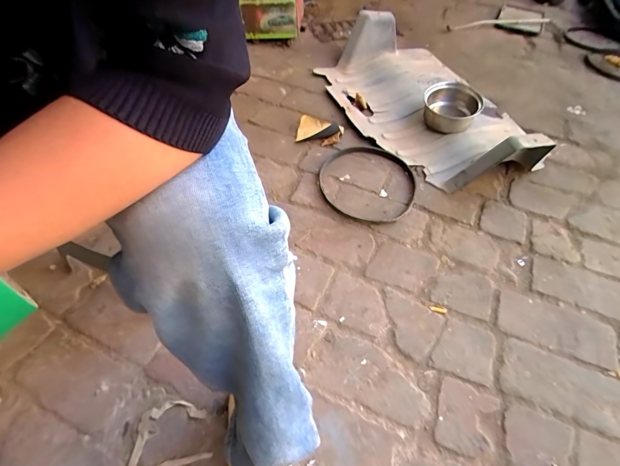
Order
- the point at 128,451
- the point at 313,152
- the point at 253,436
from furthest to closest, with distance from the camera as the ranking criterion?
the point at 313,152
the point at 128,451
the point at 253,436

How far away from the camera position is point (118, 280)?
11.53 inches

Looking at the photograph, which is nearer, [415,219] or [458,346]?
[458,346]

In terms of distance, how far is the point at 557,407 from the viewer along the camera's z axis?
0.61 meters

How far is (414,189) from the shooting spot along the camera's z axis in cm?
92.2

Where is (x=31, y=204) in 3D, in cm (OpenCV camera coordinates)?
(-13.7, -1.4, 17.2)

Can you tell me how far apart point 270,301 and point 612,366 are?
28.23 inches

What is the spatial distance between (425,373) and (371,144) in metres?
0.64

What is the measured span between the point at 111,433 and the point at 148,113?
0.61 meters

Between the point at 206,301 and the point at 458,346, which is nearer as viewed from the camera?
the point at 206,301

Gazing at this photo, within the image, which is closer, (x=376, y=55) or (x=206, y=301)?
(x=206, y=301)

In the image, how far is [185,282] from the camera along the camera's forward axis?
242 mm

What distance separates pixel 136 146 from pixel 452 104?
1081 mm

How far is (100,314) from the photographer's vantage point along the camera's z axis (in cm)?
68.9

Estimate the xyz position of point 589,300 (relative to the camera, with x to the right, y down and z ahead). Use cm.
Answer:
(58.2, 13.9, 72.6)

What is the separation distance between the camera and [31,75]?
25.3cm

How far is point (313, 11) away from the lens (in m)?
1.58

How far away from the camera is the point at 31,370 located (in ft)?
2.07

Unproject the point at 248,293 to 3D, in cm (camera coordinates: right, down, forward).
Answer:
(-4.5, 4.4, 25.3)

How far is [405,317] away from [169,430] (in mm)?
476

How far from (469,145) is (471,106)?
0.12 m

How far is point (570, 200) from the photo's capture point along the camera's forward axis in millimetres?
887

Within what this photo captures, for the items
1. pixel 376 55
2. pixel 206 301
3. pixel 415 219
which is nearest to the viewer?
pixel 206 301
